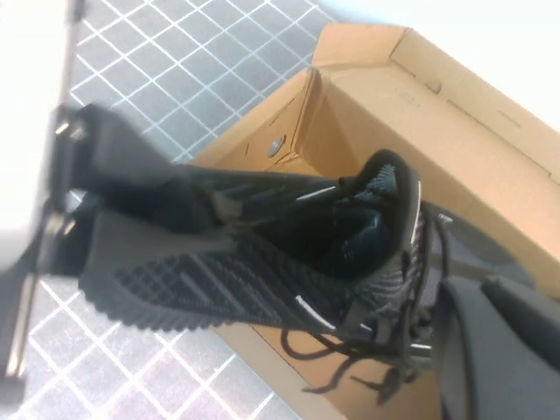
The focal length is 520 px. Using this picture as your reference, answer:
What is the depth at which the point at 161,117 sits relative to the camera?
0.594m

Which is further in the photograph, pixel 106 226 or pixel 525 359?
pixel 106 226

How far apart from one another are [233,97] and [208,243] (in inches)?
17.30

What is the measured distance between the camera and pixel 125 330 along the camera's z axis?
0.481 meters

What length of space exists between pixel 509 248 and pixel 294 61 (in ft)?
1.141

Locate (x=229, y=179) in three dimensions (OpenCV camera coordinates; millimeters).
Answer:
(-20, -17, 248)

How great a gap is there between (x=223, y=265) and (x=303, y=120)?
0.341m

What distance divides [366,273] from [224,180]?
0.078 m

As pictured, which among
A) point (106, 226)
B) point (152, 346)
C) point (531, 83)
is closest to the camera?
point (106, 226)

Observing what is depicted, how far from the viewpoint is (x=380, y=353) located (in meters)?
0.253

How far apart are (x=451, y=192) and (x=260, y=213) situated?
27.4 cm

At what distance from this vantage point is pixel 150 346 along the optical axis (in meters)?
0.478

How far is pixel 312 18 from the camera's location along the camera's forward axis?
2.278 ft

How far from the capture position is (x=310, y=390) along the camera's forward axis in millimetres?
374

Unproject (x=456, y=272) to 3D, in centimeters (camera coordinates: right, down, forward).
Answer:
(8.3, 2.5, 23.8)

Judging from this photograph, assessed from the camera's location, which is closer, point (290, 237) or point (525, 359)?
point (525, 359)

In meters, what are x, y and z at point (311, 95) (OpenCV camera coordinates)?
(0.037, -0.116, 0.509)

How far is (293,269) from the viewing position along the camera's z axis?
233 mm

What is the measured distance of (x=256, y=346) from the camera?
402 mm

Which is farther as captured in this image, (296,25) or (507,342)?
(296,25)

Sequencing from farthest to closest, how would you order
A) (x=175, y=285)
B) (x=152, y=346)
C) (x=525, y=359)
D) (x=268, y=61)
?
(x=268, y=61), (x=152, y=346), (x=175, y=285), (x=525, y=359)

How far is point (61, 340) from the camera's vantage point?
1.549 feet

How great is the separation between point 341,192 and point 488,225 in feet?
0.848
